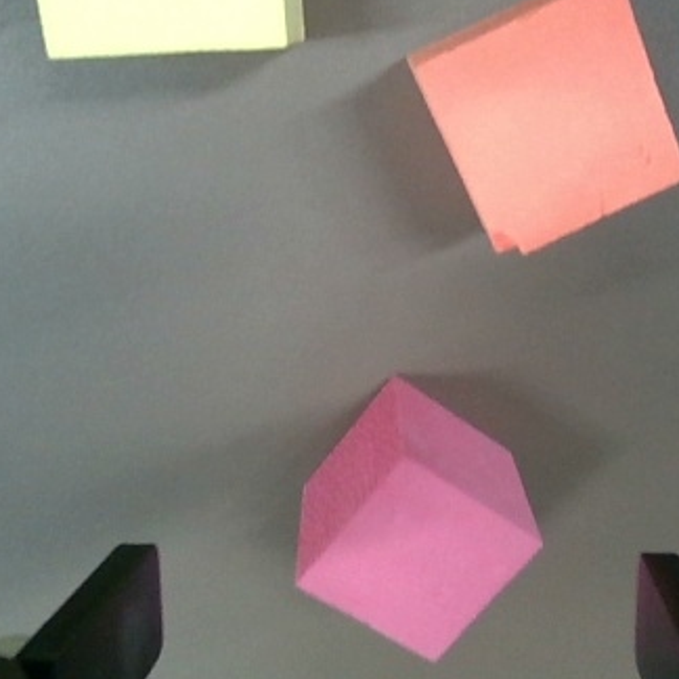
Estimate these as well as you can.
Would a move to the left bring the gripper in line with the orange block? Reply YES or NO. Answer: NO.
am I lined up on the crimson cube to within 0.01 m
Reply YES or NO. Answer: NO.
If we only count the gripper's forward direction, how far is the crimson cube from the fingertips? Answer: 0.095 m.
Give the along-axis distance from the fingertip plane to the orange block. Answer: 0.067 m.
